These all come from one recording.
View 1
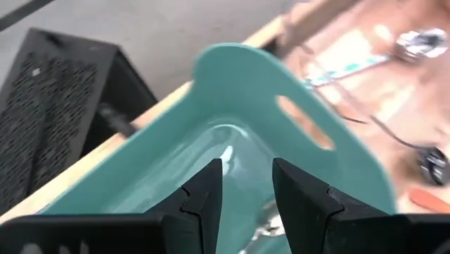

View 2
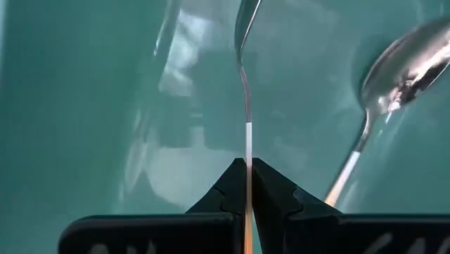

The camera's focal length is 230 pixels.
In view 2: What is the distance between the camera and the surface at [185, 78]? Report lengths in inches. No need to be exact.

Around 6 inches

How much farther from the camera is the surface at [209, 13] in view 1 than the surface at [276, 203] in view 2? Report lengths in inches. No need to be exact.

47 inches

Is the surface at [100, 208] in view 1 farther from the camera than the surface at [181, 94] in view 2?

Yes

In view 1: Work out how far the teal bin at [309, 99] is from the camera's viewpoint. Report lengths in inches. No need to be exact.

Around 6 inches

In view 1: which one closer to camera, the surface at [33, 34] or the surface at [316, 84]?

The surface at [316, 84]

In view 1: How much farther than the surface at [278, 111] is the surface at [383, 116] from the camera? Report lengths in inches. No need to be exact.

Around 4 inches

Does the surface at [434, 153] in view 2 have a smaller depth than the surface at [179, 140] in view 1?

Yes

